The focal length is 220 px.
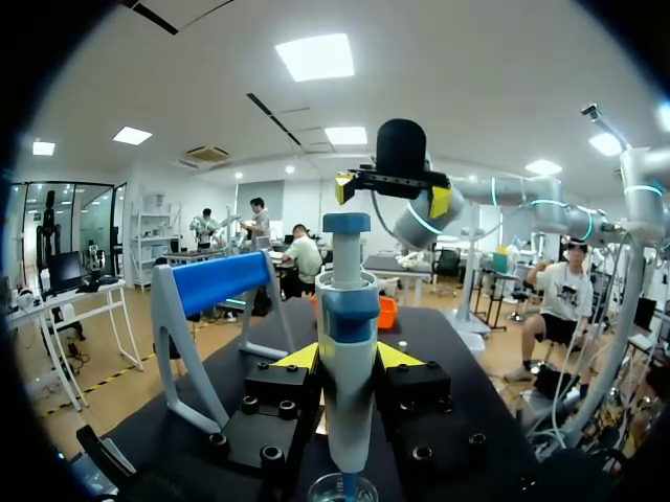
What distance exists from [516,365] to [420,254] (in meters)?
1.702

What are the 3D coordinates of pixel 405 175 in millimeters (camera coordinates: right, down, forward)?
(77, -112, 265)

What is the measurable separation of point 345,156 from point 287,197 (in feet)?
8.003

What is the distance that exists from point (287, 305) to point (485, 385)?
0.789 m

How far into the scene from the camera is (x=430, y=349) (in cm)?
57.6

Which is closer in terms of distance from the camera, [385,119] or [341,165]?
[385,119]

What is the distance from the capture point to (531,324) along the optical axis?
125.9cm

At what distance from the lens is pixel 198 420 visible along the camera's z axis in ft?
0.771

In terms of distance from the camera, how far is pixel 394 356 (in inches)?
3.36

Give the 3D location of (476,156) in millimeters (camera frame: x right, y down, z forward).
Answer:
(2410, -1942, 3240)

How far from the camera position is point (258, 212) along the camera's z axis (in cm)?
325.8

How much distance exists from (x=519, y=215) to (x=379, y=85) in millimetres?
5736

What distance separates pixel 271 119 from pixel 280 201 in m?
3.402

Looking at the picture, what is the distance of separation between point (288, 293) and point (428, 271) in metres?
1.824

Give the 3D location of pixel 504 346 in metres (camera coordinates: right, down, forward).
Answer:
(1.744, 0.938, 1.865)

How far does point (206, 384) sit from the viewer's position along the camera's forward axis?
21.9 cm

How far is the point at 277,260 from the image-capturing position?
2.574 meters

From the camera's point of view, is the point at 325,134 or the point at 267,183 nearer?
the point at 325,134

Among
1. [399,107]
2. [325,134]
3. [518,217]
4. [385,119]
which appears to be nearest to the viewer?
[399,107]

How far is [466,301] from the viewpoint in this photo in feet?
8.107

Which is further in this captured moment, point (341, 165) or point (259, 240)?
point (341, 165)

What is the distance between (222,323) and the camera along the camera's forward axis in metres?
2.296

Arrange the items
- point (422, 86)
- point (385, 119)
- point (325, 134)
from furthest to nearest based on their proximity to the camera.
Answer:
point (325, 134)
point (385, 119)
point (422, 86)
